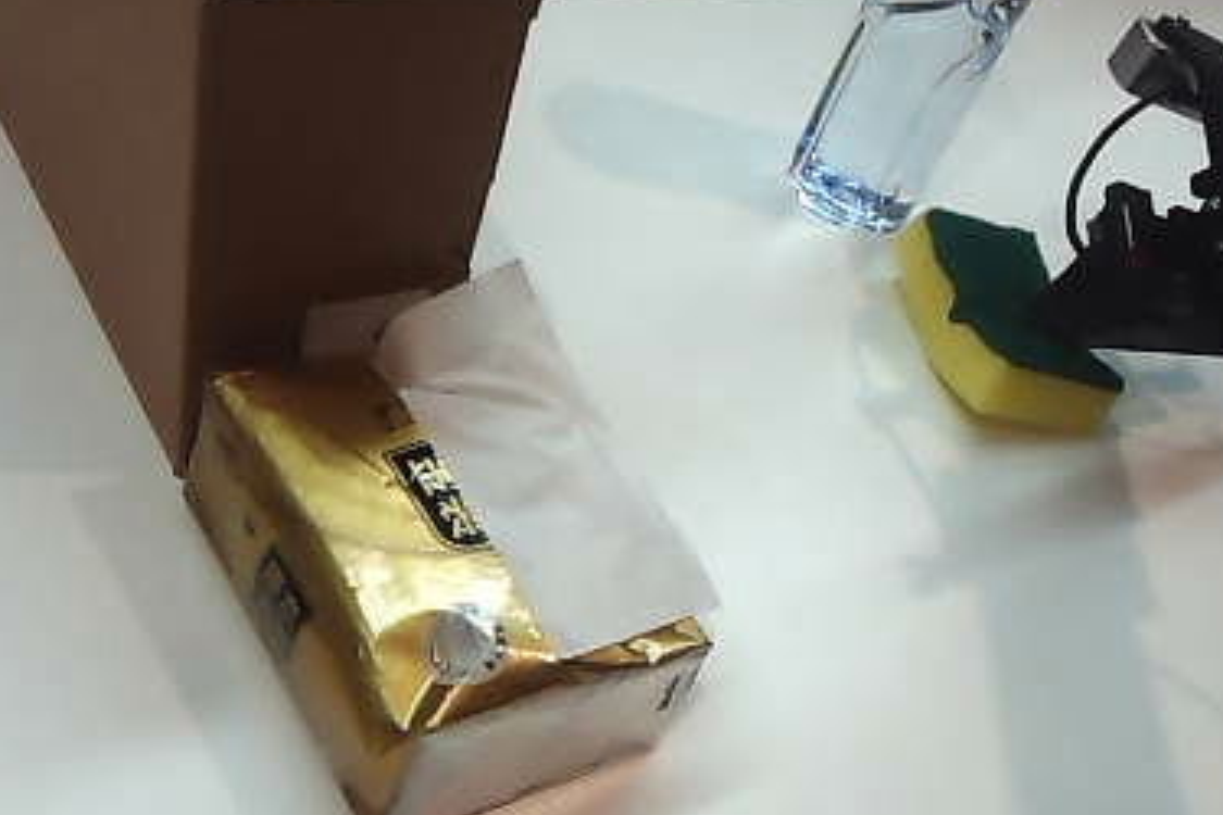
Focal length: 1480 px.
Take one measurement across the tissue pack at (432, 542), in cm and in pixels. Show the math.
Actual size ≈ 14.0 cm
Edges: (335, 362), (561, 781)
Size in the image = √((561 − 335)² + (781 − 362)²) = 476 px
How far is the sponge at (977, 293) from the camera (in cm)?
64.7
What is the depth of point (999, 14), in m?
0.599
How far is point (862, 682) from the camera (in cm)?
50.9
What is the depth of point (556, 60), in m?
0.683
